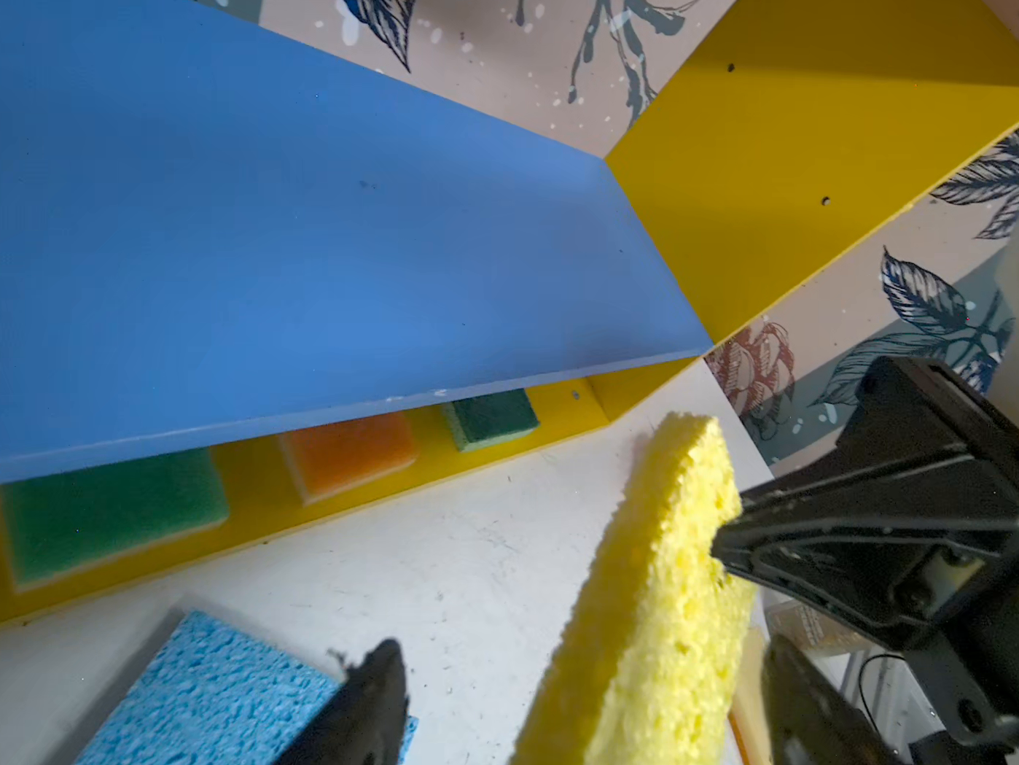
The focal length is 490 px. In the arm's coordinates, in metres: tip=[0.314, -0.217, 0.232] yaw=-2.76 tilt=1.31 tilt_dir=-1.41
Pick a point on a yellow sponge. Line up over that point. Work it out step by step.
Yellow sponge: at (616, 756)
Spot straight below the gripper: (566, 666)
Offset right in the image ≈ 0.011 m
Offset up in the image ≈ -0.014 m
Image right, in the arm's axes = (cos(yaw), sin(yaw)) = (cos(-2.76), sin(-2.76)) = (-0.928, -0.372)
Image up, in the arm's axes = (-sin(yaw), cos(yaw)) = (0.372, -0.928)
Move = offset right * image right + offset up * image up = 0.011 * (-0.928, -0.372) + (-0.014) * (0.372, -0.928) = (-0.015, 0.009) m
Target = tip + move = (0.314, -0.217) + (-0.015, 0.009) = (0.299, -0.208) m
Length of the move = sqrt((-0.015)^2 + 0.009^2) = 0.017 m
Lined up before moving (within 0.02 m)? 0.017 < 0.02, so yes
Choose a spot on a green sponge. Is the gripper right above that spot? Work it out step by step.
Green sponge: at (494, 418)
Spot straight below the gripper: (566, 666)
Offset right in the image ≈ 0.068 m (as if seen from straight overhead; perspective puts the point's pixel left of the landing spot)
Offset up in the image ≈ 0.209 m
Image right, in the arm's axes = (cos(yaw), sin(yaw)) = (cos(-2.76), sin(-2.76)) = (-0.928, -0.372)
Image up, in the arm's axes = (-sin(yaw), cos(yaw)) = (0.372, -0.928)
Move = offset right * image right + offset up * image up = 0.068 * (-0.928, -0.372) + 0.209 * (0.372, -0.928) = (0.015, -0.219) m
Target = tip + move = (0.314, -0.217) + (0.015, -0.219) = (0.329, -0.436) m
Length of the move = sqrt(0.015^2 + (-0.219)^2) = 0.220 m
Lined up (within 0.02 m)? 0.220 >= 0.02, so no
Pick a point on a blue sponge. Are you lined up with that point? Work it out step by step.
Blue sponge: at (222, 701)
Spot straight below the gripper: (566, 666)
Offset right in the image ≈ -0.032 m
Offset up in the image ≈ 0.026 m (as if seen from straight overhead; perspective puts the point's pixel below the landing spot)
Image right, in the arm's axes = (cos(yaw), sin(yaw)) = (cos(-2.76), sin(-2.76)) = (-0.928, -0.372)
Image up, in the arm's axes = (-sin(yaw), cos(yaw)) = (0.372, -0.928)
Move = offset right * image right + offset up * image up = -0.032 * (-0.928, -0.372) + 0.026 * (0.372, -0.928) = (0.039, -0.012) m
Target = tip + move = (0.314, -0.217) + (0.039, -0.012) = (0.353, -0.229) m
Length of the move = sqrt(0.039^2 + (-0.012)^2) = 0.041 m
Lined up (within 0.02 m)? 0.041 >= 0.02, so no
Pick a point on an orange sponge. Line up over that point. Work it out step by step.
Orange sponge: at (344, 455)
Spot straight below the gripper: (566, 666)
Offset right in the image ≈ -0.023 m
Offset up in the image ≈ 0.139 m
Image right, in the arm's axes = (cos(yaw), sin(yaw)) = (cos(-2.76), sin(-2.76)) = (-0.928, -0.372)
Image up, in the arm's axes = (-sin(yaw), cos(yaw)) = (0.372, -0.928)
Move = offset right * image right + offset up * image up = -0.023 * (-0.928, -0.372) + 0.139 * (0.372, -0.928) = (0.073, -0.120) m
Target = tip + move = (0.314, -0.217) + (0.073, -0.120) = (0.387, -0.337) m
Length of the move = sqrt(0.073^2 + (-0.120)^2) = 0.140 m
Lined up before moving (within 0.02 m)? 0.140 >= 0.02, so no
